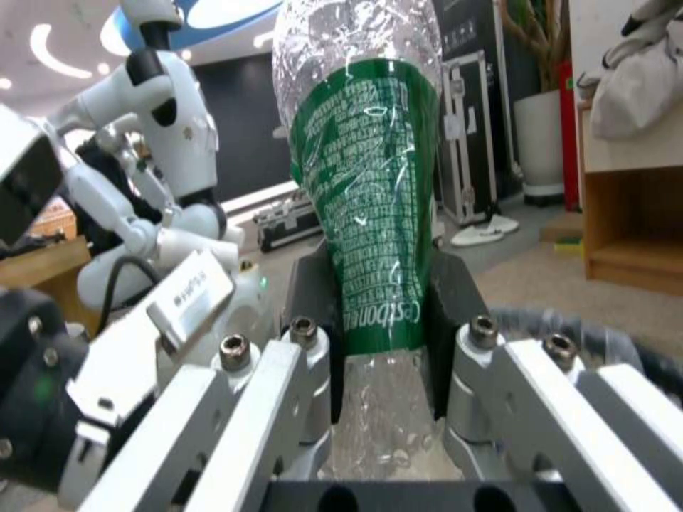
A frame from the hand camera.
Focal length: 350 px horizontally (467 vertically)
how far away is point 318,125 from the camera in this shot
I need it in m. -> 0.104 meters.
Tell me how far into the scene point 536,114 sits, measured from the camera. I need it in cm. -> 190.9 centimeters.
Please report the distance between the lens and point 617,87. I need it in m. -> 0.915 meters.
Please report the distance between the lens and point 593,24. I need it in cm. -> 111.0 centimeters.
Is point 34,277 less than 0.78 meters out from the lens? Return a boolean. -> False
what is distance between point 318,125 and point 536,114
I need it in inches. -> 85.4 inches.
